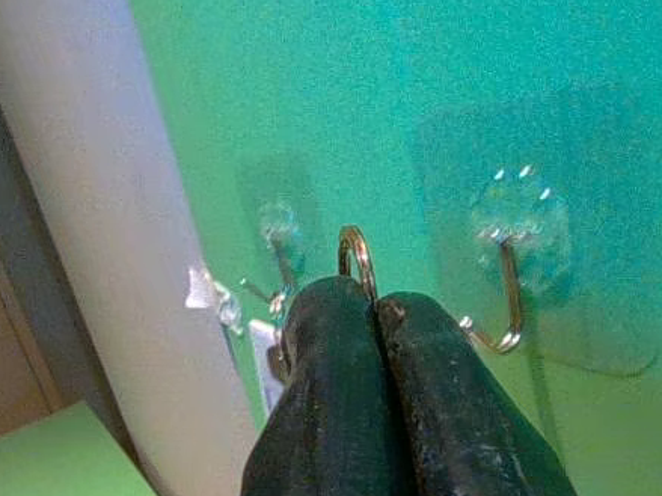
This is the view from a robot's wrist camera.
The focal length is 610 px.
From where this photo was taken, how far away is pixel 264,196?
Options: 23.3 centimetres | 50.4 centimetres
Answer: 23.3 centimetres
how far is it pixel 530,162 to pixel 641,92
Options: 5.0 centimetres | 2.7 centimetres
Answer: 2.7 centimetres
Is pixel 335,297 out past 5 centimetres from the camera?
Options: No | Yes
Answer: Yes
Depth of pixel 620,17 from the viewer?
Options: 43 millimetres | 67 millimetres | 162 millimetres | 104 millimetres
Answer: 104 millimetres
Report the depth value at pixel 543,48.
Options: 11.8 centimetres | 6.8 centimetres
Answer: 11.8 centimetres
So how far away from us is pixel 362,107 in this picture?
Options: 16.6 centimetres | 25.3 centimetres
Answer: 16.6 centimetres
